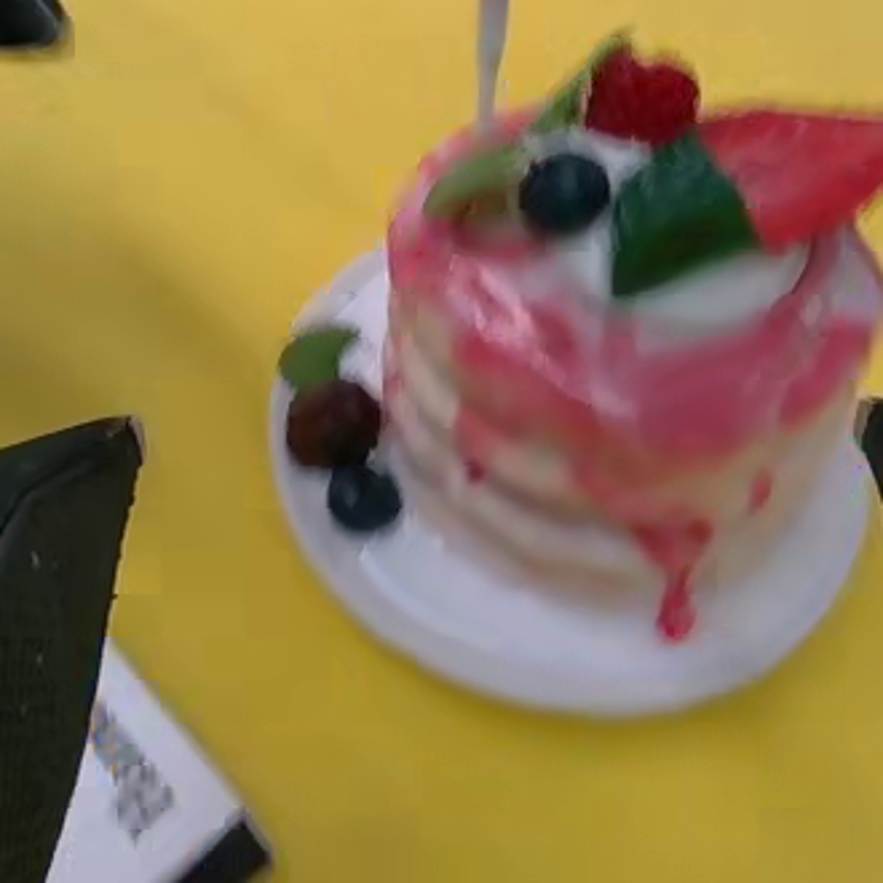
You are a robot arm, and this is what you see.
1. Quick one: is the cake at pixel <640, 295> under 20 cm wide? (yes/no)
Yes.
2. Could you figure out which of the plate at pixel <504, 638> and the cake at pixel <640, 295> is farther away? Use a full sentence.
Looking at the plate at pixel <504, 638> and the cake at pixel <640, 295>, the one further back is the plate.
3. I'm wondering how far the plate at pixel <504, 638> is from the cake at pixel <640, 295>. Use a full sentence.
Measured point to point, the cake at pixel <640, 295> and the plate at pixel <504, 638> are 69 mm apart.
